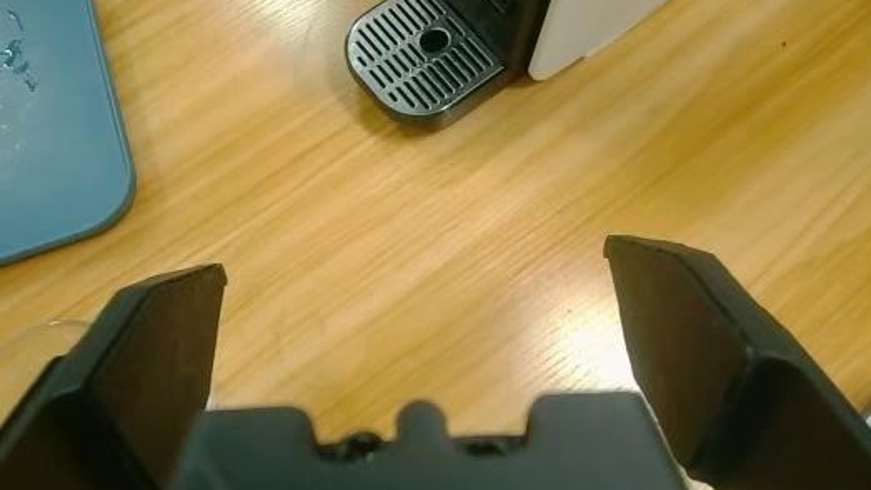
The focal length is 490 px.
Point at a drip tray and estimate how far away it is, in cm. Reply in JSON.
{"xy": [417, 57], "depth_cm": 30.1}
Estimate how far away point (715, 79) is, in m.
0.33
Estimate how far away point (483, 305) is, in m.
0.29
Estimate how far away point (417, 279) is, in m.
0.29
